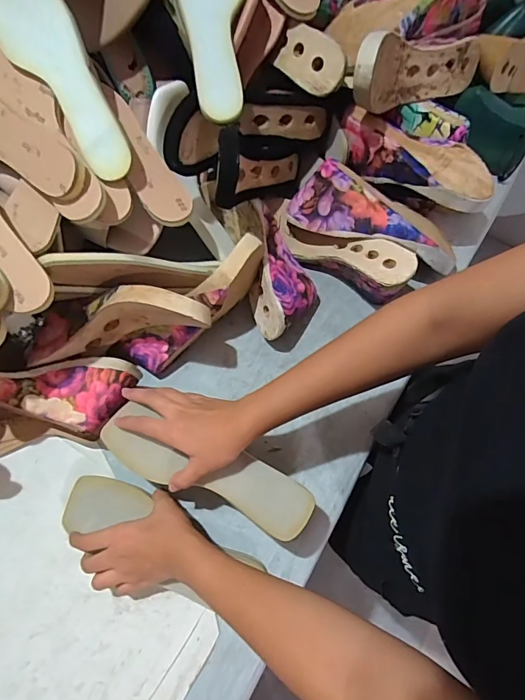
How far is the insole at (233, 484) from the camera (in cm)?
45.6
